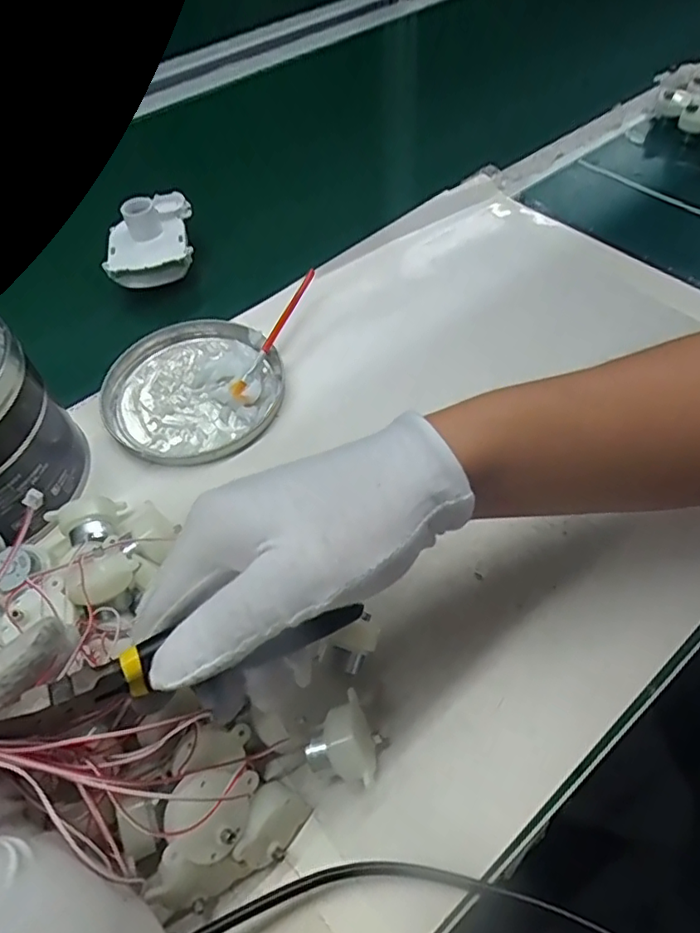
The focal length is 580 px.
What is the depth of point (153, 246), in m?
0.467
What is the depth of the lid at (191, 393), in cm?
41.8
